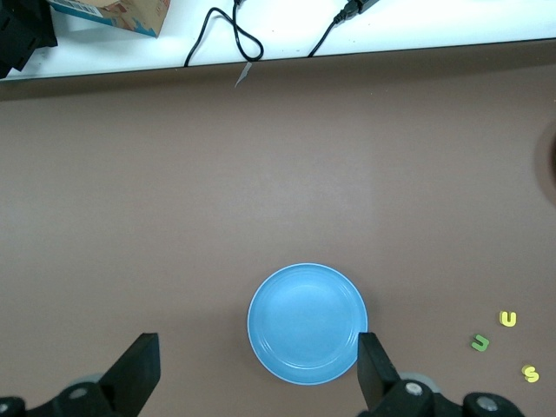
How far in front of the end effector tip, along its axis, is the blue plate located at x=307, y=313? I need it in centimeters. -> 39.8cm
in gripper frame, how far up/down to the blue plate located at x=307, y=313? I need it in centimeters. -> Down: 14.5cm
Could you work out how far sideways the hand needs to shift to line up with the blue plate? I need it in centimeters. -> Right: 5.6cm
